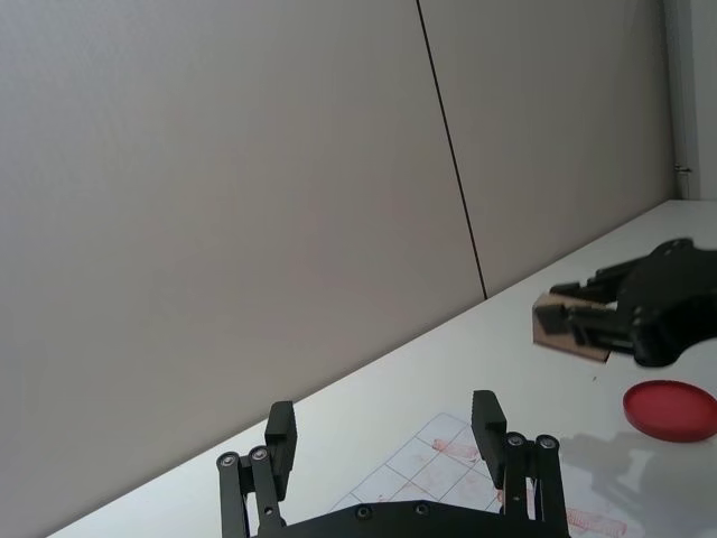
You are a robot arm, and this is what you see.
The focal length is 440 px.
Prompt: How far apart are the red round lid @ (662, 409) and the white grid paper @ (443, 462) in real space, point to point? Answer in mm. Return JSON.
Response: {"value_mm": 175}

